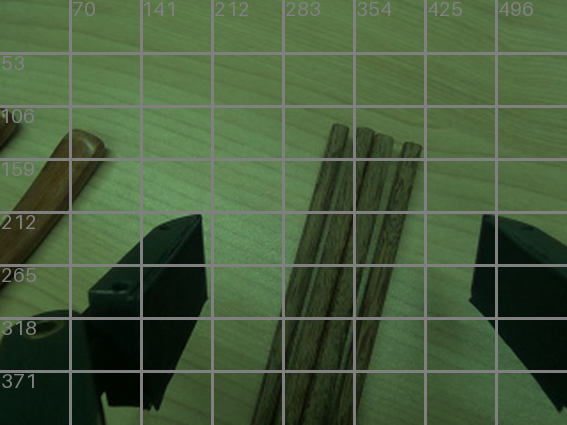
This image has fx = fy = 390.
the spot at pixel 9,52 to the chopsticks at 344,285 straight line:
17.9 cm
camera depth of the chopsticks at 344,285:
11.7 cm
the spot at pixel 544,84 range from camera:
14.4 cm
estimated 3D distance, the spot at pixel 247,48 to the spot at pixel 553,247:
13.8 cm
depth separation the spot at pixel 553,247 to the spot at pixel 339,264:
4.8 cm
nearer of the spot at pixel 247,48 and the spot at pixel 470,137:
The spot at pixel 470,137
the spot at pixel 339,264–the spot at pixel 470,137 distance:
7.0 cm
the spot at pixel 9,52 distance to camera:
17.7 cm
